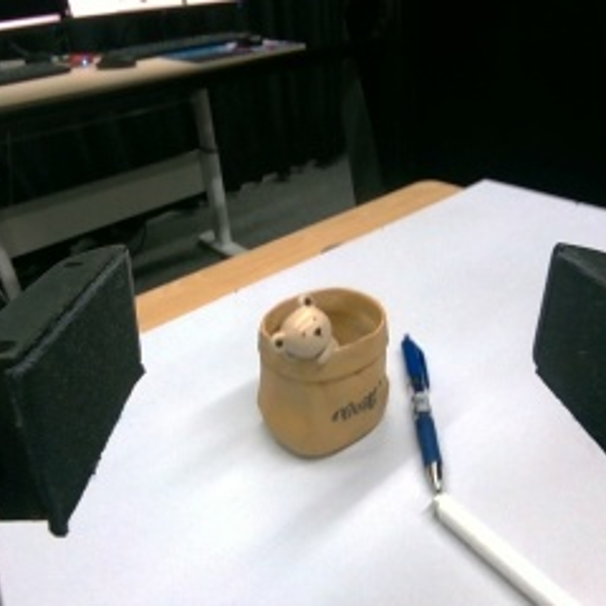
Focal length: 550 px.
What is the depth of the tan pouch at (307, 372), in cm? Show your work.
True size ≈ 7.5 cm
Edges: (261, 372), (385, 372)
Size in pixels = 385 − 261 = 124 px
Depth = focal length × true size ÷ size in pixels = 550 × 7.5 ÷ 124 = 33.3 cm
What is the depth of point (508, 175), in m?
1.173
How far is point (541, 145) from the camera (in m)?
1.076
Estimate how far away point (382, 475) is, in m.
0.327
